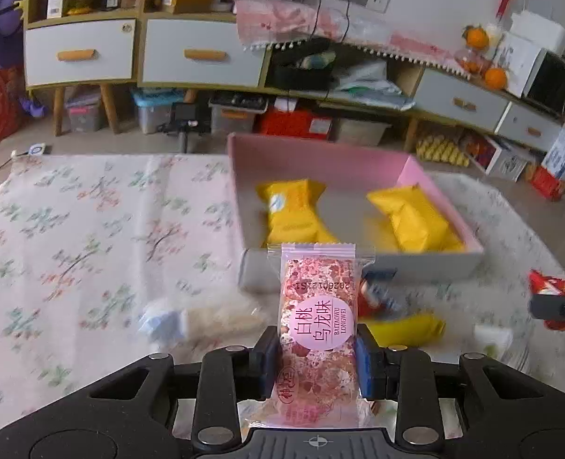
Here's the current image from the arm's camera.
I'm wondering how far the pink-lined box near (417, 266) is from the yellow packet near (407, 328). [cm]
Approx. 9 cm
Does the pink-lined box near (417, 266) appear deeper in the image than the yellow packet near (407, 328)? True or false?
True
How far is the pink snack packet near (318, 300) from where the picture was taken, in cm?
Approx. 14 cm
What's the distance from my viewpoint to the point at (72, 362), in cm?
Approx. 21 cm
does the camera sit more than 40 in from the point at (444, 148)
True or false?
True
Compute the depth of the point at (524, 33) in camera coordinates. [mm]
Approx. 1063 mm
